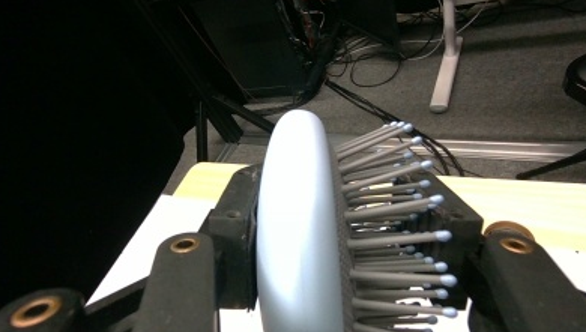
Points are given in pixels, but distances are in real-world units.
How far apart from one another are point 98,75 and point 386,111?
1.166 metres

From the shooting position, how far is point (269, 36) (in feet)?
4.867

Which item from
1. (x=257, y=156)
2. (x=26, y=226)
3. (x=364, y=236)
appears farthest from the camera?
(x=257, y=156)

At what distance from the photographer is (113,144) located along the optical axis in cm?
128.0

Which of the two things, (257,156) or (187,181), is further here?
(257,156)

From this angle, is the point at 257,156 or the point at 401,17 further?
the point at 401,17

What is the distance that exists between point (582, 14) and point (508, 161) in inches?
34.83

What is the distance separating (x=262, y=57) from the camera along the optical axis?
1.578 m

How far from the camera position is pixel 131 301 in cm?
7.0

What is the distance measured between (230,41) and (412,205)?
159.3 centimetres

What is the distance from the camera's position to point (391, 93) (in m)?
1.538

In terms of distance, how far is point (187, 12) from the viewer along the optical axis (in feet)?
4.475

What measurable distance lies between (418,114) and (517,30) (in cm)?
65.6

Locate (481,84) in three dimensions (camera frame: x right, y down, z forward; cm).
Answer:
(79.9, -34.3, 135.8)

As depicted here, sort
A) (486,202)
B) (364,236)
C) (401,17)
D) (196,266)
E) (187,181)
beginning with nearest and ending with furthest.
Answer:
(196,266) < (364,236) < (486,202) < (187,181) < (401,17)

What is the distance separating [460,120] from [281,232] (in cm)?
140.0

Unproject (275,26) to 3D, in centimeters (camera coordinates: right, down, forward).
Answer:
(-7.5, -61.2, 143.6)

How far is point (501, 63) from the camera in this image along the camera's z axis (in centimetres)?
139.2

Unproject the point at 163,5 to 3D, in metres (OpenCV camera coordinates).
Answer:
(-0.492, -0.610, 1.251)

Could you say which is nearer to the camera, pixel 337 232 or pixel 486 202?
pixel 337 232

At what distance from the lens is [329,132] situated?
1533mm

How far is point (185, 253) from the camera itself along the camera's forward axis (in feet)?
0.225
